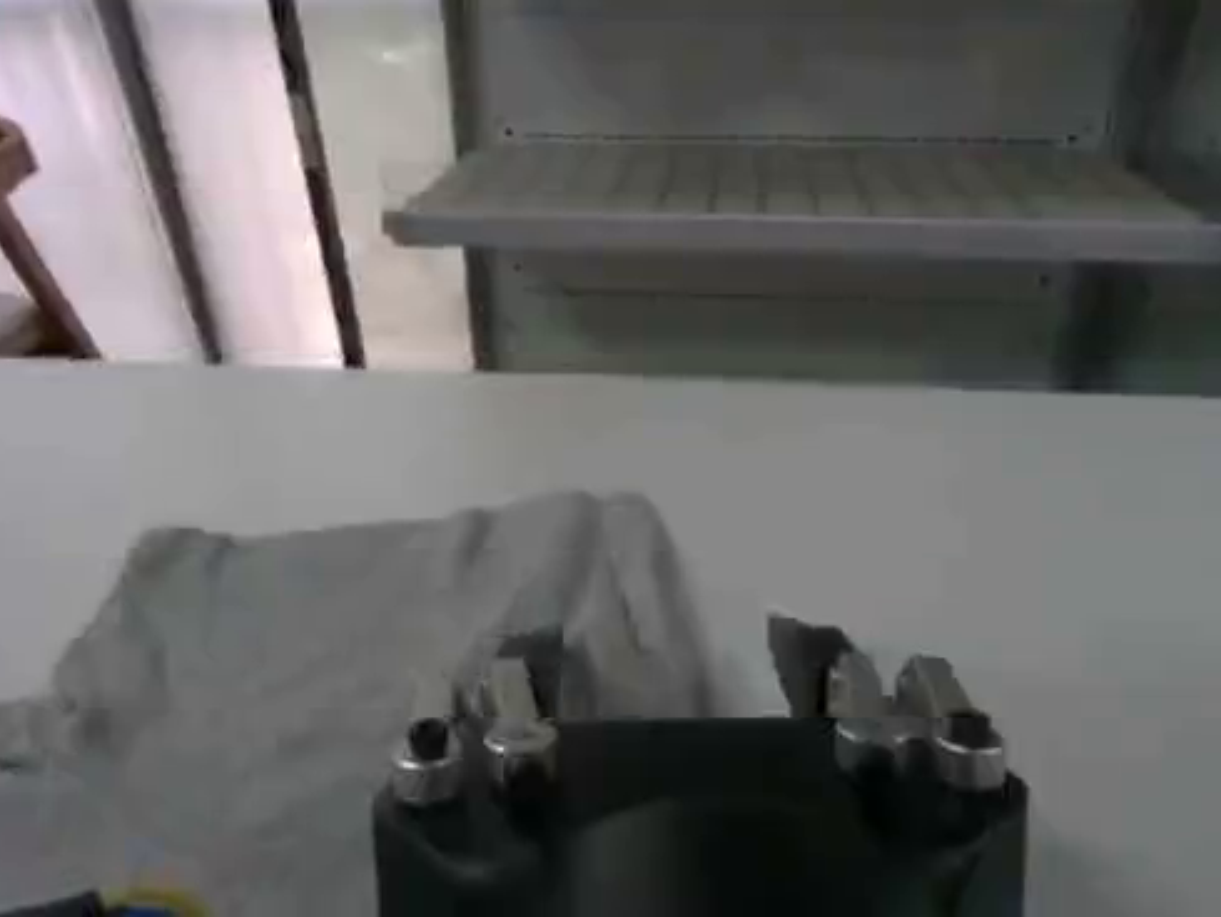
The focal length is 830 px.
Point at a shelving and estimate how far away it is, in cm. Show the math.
Position in the image: (973, 203)
Endpoints: (427, 191), (1182, 206)
Apparent size = sqrt((1182 - 427)**2 + (206 - 191)**2) = 755 px
Physical size ~ 85.9 cm
Depth = focal length * physical size / apparent size = 830 * 85.9 / 755 = 94.4 cm
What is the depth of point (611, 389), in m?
0.386
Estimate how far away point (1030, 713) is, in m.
0.219
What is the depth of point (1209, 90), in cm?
103.4
